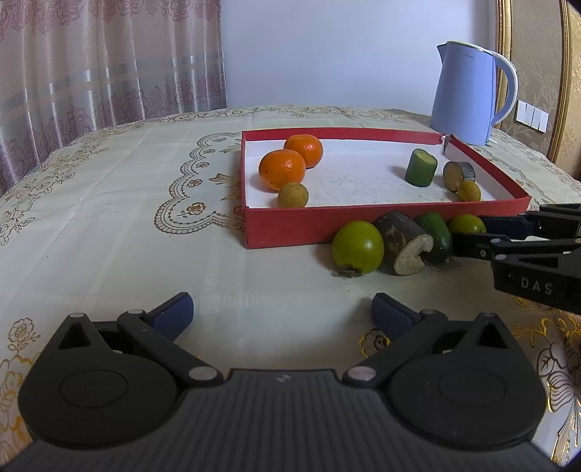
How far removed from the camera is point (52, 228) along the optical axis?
212mm

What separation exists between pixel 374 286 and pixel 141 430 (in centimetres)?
15.4

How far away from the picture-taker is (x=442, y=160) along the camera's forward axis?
0.346 meters

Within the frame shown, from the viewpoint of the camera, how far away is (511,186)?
0.241 metres

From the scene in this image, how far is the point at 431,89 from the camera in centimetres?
92.7

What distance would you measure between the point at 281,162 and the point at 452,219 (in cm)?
15.7

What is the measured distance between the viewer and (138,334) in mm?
75

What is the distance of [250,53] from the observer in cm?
105.9

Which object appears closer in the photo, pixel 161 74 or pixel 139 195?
pixel 139 195

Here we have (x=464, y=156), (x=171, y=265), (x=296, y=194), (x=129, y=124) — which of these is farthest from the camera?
(x=129, y=124)

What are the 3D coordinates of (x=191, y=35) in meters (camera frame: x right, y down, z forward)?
(-0.411, -0.867, 0.921)

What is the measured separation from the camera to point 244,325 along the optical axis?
0.141m

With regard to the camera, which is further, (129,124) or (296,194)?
(129,124)

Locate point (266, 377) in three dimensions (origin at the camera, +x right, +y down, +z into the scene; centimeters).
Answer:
(-0.4, 3.6, 5.9)

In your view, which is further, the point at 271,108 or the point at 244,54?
the point at 244,54

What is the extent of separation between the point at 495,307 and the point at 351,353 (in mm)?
114

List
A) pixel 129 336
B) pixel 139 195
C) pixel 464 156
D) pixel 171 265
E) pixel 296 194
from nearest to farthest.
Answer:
pixel 129 336 → pixel 171 265 → pixel 296 194 → pixel 139 195 → pixel 464 156

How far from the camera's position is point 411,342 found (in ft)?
0.237

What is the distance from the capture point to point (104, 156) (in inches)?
14.86

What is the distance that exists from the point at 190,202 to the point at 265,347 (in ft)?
0.544

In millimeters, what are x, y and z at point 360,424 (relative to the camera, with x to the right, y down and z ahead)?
(15, 39, 43)

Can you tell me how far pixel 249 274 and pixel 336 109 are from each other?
0.554m

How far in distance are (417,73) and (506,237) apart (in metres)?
1.105
